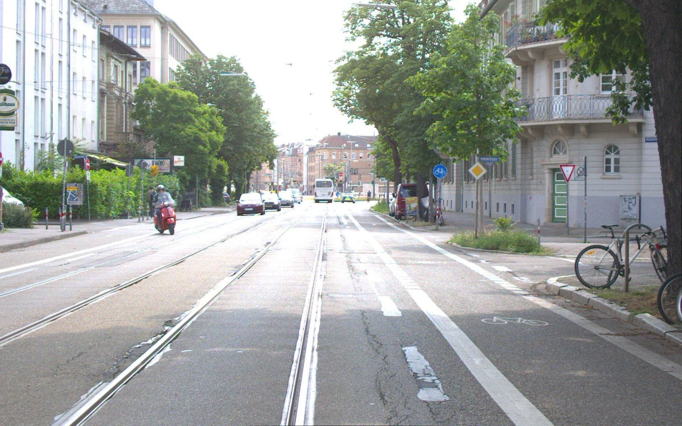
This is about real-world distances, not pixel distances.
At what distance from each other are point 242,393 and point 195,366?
1.44 meters

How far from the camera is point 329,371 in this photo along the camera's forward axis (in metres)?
10.4

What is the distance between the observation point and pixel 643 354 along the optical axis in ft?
39.6

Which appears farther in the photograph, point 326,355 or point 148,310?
point 148,310

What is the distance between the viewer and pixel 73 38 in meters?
77.6

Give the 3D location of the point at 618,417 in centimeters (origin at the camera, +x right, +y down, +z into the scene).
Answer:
(193, 143, 841)

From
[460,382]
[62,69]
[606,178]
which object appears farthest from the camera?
[62,69]

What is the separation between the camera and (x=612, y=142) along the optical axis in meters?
50.1

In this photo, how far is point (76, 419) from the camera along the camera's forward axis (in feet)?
26.5

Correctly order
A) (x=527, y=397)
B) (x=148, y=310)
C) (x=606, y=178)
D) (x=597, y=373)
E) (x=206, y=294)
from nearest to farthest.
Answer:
(x=527, y=397), (x=597, y=373), (x=148, y=310), (x=206, y=294), (x=606, y=178)

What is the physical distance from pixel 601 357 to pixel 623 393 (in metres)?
2.21

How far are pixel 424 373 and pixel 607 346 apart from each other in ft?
9.82

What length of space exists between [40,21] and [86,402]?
62986 millimetres

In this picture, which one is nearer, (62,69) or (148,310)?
(148,310)

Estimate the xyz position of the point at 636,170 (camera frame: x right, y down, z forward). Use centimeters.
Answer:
(1214, -156, 4961)

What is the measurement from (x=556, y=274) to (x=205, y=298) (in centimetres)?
925

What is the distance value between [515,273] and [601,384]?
46.5ft

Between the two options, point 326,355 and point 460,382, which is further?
point 326,355

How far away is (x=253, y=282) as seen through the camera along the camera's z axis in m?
20.3

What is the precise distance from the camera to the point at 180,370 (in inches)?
406

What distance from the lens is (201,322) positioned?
14.0m

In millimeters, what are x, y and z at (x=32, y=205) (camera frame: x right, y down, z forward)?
(-12339, -122, 48964)

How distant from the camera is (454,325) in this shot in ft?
46.1
